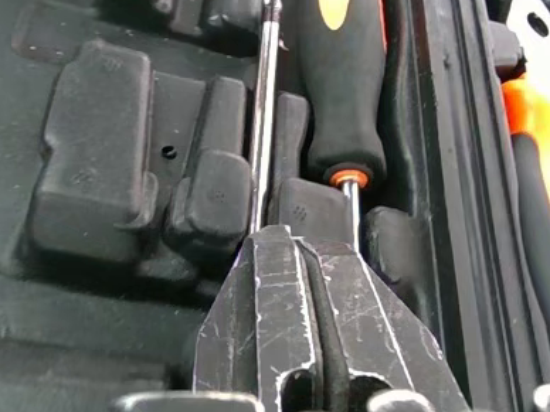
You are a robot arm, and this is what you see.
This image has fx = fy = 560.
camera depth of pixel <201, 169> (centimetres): 10.6
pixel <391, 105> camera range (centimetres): 13.7
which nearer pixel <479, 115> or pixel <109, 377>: pixel <109, 377>
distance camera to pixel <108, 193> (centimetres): 10.1
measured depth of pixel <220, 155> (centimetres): 10.8
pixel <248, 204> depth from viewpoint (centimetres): 10.3
